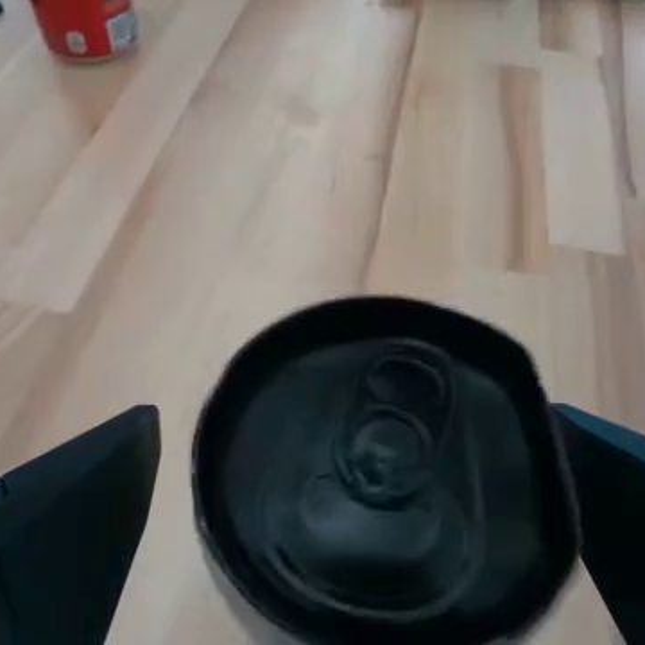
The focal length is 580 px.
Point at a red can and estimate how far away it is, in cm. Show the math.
Position in the image: (88, 27)
Opposite edges: (42, 30), (137, 30)
Span in the image = 137 − 42 = 95 px
Physical span ≈ 6.2 cm
Distance from the camera = focal length × physical span ÷ span in the image = 580 × 6.2 ÷ 95 = 37.9 cm
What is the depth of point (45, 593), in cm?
6.8
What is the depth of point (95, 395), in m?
0.26
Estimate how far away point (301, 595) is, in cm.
8.7
